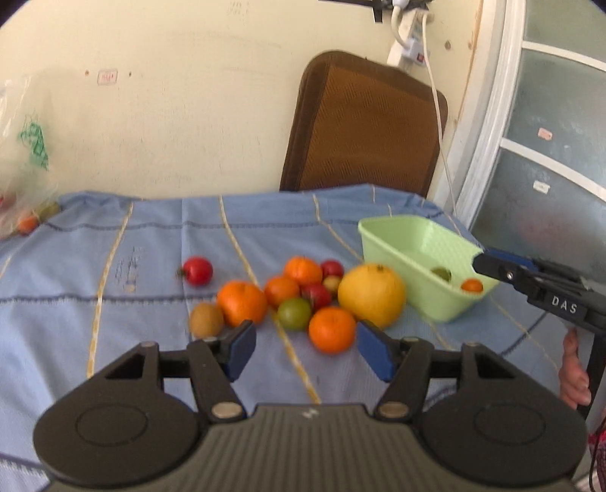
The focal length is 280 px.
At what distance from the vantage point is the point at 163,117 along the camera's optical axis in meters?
0.356

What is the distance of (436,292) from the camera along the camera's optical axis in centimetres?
25.8

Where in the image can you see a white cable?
(438,114)

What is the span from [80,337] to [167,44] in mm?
407

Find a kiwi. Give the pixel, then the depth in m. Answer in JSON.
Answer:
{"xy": [205, 320], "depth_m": 0.192}

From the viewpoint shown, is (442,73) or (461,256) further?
(442,73)

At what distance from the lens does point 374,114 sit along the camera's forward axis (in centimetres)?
47.5

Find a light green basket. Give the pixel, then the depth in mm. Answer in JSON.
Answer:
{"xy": [401, 242], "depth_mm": 404}

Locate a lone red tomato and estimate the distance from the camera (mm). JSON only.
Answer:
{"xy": [198, 270], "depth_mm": 245}

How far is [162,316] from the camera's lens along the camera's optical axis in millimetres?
211

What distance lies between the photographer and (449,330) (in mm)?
270

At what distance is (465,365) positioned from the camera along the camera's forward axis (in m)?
0.077

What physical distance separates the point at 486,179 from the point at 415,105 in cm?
24.7

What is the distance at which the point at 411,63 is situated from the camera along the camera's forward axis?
42.7cm

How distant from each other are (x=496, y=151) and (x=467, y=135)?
89 mm

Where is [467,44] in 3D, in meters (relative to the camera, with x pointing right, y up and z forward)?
(0.396, 0.546, 0.468)

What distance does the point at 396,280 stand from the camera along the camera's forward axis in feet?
0.787

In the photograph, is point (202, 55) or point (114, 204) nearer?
point (202, 55)

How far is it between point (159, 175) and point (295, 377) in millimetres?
391

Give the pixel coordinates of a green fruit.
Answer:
(441, 273)

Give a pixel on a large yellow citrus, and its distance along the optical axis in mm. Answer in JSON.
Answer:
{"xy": [372, 295], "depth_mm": 232}

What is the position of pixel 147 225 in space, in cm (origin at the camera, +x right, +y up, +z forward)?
(-22.5, 4.9, 34.2)
